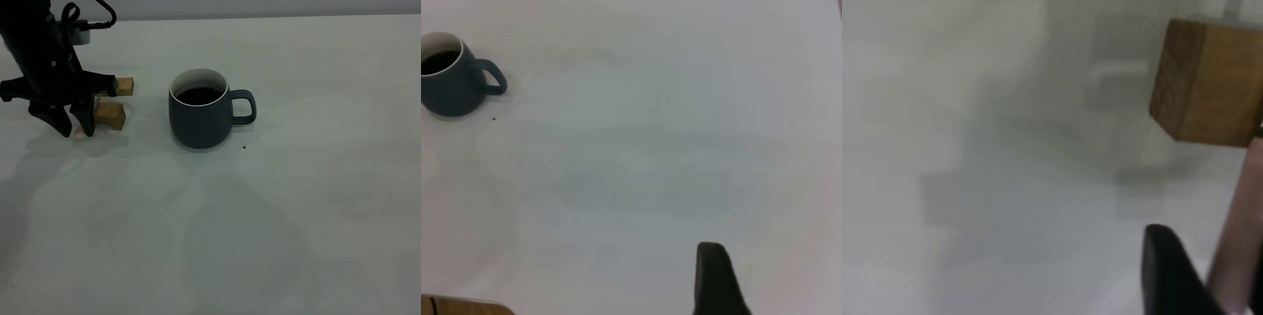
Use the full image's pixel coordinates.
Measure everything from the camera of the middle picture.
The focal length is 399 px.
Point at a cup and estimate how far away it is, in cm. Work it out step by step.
Location: (448, 82)
Endpoints: (464, 42), (464, 115)
Apparent size = 115 - 42 = 73 px
Actual size: about 10.2 cm
Distance from the camera = focal length * actual size / apparent size = 399 * 10.2 / 73 = 55.8 cm
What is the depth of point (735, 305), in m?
0.088
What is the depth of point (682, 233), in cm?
48.7
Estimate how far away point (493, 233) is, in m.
0.485
